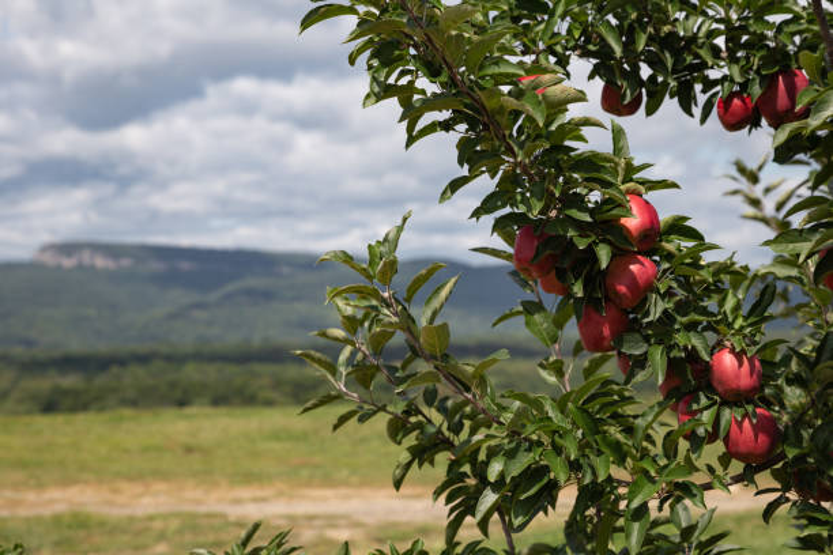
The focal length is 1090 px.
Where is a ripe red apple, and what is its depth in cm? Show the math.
Position in the image: (783, 97)
Endpoints: (771, 125), (796, 70)
Size in the image = √((796 − 771)² + (125 − 70)²) = 60 px
Physical size ≈ 9.0 cm
Distance from the camera = focal length × physical size / size in the image = 1090 × 9.0 / 60 = 163.5 cm
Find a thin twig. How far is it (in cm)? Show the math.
Position in the image: (436, 363)
Endpoints: (383, 295), (498, 425)
Size in the image = √((498 − 383)² + (425 − 295)²) = 174 px
Physical size ≈ 24.3 cm
Distance from the camera = focal length × physical size / size in the image = 1090 × 24.3 / 174 = 152.2 cm
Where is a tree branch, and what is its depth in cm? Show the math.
Position in the image: (754, 472)
Endpoints: (703, 490), (786, 457)
Size in the image = √((786 − 703)² + (490 − 457)²) = 89 px
Physical size ≈ 11.8 cm
Distance from the camera = focal length × physical size / size in the image = 1090 × 11.8 / 89 = 144.5 cm
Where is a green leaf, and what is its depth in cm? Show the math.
Position in the image: (430, 106)
Endpoints: (399, 117), (460, 99)
Size in the image = √((460 − 399)² + (117 − 99)²) = 64 px
Physical size ≈ 7.6 cm
Distance from the camera = focal length × physical size / size in the image = 1090 × 7.6 / 64 = 129.4 cm
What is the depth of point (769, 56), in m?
1.610
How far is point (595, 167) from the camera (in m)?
1.362
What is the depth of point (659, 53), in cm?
162.6
